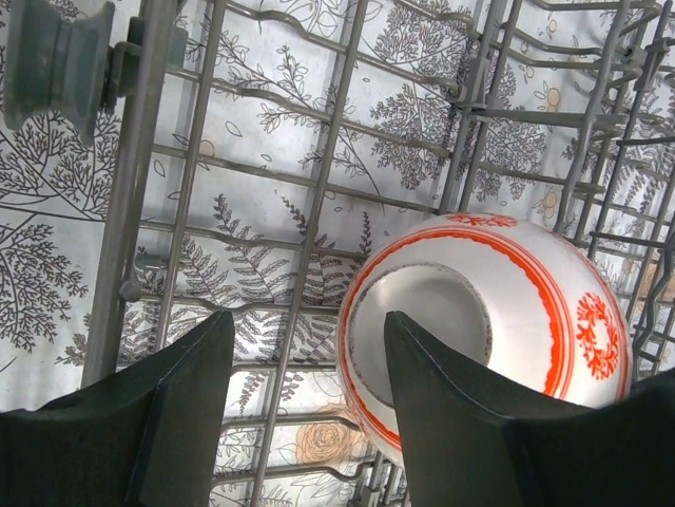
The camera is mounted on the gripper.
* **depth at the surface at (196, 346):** 0.105 metres.
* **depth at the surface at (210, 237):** 0.187 metres.
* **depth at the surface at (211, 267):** 0.190 metres.
